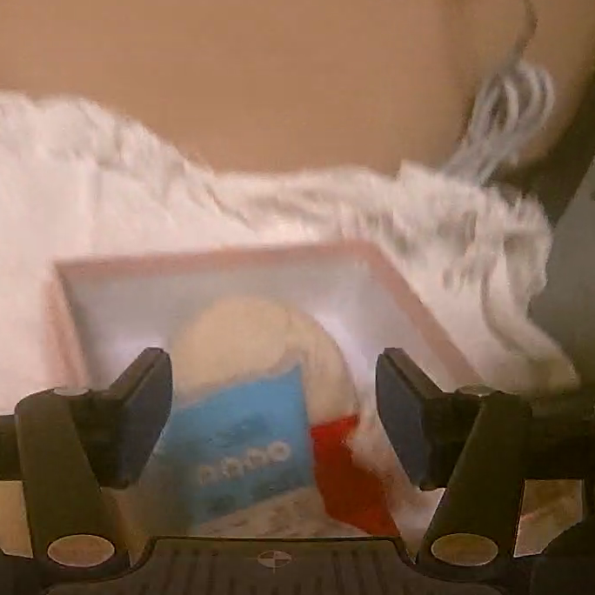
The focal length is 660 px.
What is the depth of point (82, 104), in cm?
38.0
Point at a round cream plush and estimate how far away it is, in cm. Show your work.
Location: (237, 338)
Opposite edges: (173, 341), (347, 371)
Size in pixels = sqrt((347 - 173)^2 + (371 - 341)^2) = 177 px
True size ≈ 9.0 cm
Depth = focal length * true size / size in pixels = 660 * 9.0 / 177 = 33.6 cm
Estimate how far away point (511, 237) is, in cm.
41.8
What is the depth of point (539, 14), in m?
0.421
